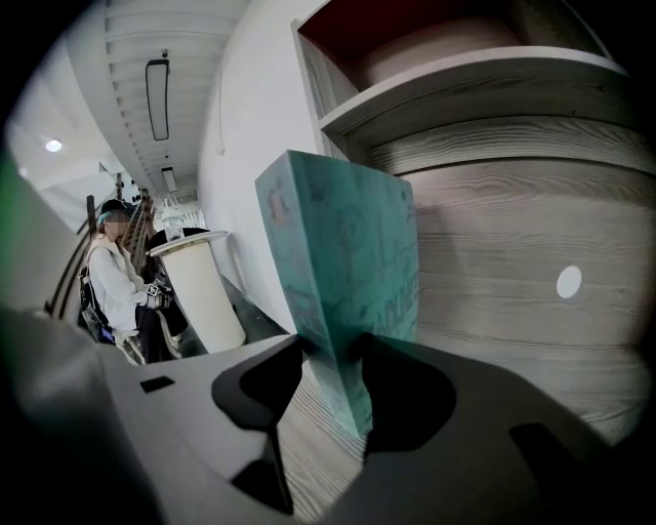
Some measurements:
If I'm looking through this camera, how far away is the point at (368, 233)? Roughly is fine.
90mm
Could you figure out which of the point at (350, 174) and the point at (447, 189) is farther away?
the point at (447, 189)
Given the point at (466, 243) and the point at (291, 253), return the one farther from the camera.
the point at (466, 243)
